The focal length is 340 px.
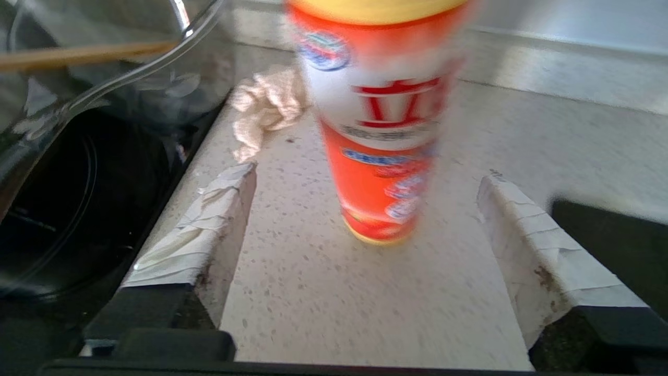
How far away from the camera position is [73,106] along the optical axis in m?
0.201

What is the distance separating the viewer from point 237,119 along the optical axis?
300mm

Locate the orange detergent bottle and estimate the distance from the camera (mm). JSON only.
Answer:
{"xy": [381, 156], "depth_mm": 148}

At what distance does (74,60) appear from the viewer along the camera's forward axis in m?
0.249

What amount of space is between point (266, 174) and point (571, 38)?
11.08 inches

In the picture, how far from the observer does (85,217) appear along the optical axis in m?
0.259

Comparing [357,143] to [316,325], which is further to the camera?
[316,325]

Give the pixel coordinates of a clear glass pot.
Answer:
(115, 78)

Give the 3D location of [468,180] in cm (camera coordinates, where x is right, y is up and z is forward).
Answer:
(10.7, 0.8, 26.8)

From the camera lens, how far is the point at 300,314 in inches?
9.22

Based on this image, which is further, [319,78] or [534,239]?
[319,78]

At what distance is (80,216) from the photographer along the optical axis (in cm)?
25.7

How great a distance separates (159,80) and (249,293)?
7.36 inches

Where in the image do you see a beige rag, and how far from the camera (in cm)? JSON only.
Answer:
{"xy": [266, 109], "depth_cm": 30.8}

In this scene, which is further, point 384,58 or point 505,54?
point 505,54

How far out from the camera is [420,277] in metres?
0.238

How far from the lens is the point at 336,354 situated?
0.724 feet

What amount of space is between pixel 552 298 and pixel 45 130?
0.249 m

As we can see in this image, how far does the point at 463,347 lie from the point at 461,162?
0.139 meters

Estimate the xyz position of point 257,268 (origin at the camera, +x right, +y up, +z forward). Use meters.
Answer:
(-0.057, -0.057, 0.251)
